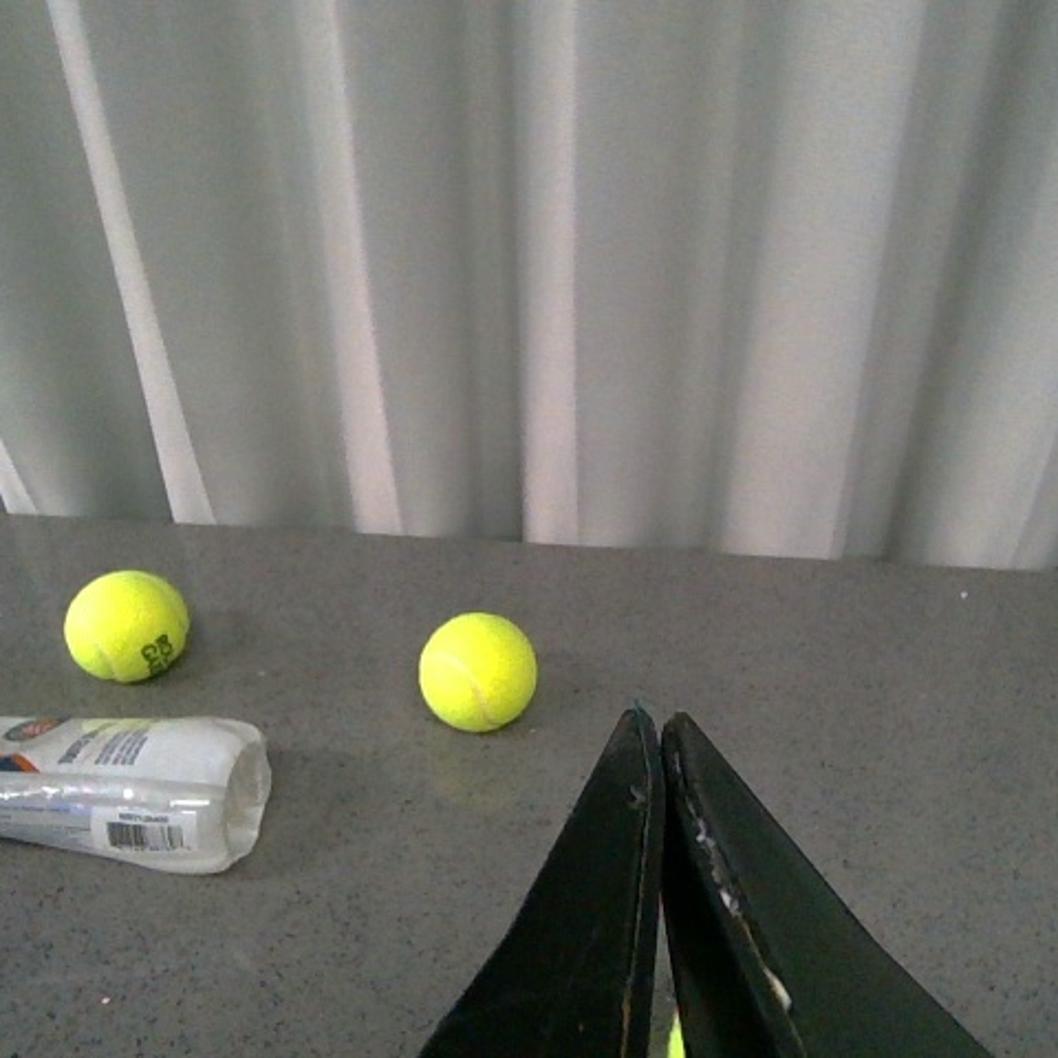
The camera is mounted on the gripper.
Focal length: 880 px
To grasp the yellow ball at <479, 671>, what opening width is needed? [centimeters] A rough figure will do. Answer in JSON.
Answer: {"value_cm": 7}
